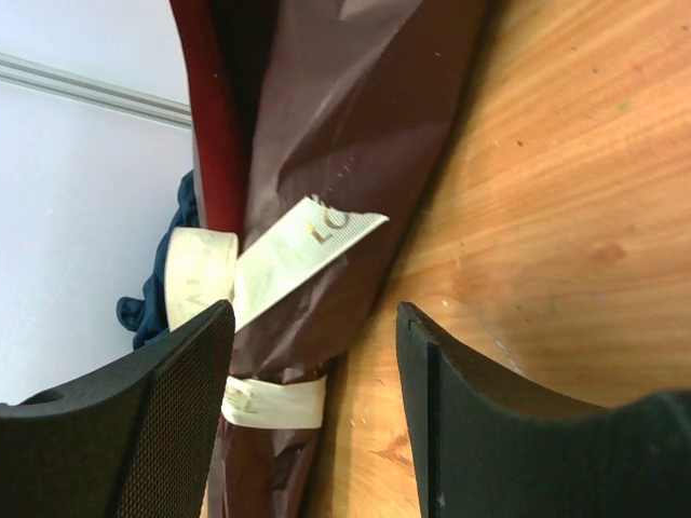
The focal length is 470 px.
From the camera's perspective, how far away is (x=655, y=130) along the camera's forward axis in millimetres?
114

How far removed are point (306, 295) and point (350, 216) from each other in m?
0.04

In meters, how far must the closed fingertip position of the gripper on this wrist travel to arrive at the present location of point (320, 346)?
0.05

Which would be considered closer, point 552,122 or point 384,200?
point 552,122

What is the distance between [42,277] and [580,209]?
0.75 metres

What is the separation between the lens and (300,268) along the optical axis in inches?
6.77

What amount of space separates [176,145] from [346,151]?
74.4 cm

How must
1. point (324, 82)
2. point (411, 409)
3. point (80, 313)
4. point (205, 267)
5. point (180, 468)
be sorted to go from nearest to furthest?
point (180, 468), point (411, 409), point (324, 82), point (205, 267), point (80, 313)

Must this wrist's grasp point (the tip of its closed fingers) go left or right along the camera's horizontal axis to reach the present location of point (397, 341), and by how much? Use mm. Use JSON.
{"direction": "right", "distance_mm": 26}

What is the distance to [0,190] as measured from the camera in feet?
2.21

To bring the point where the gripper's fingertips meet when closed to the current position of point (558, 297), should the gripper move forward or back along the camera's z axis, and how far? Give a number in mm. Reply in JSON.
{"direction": "back", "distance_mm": 18}

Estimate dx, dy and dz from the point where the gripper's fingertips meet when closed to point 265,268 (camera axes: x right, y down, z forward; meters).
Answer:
(-0.021, -0.015, 0.027)

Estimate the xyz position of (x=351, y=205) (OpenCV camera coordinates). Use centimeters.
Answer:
(0.2, -1.9, 16.3)

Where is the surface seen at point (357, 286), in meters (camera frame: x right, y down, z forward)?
(0.005, 0.011, 0.185)

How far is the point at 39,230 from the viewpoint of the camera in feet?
2.25

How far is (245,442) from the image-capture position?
20.6 centimetres

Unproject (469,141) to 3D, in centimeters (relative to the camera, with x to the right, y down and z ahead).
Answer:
(4.6, -4.4, 17.5)

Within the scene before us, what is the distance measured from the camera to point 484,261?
0.16 m

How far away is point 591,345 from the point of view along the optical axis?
0.12 metres

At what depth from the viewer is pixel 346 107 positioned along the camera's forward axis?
152 millimetres

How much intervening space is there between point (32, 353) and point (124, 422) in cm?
71.6

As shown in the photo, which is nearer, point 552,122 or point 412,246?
point 552,122

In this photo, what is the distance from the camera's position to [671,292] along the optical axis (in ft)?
0.34

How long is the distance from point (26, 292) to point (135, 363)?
70.5cm

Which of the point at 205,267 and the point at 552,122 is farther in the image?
the point at 205,267

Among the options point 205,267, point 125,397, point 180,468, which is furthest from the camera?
point 205,267

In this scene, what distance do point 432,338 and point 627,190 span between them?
62mm
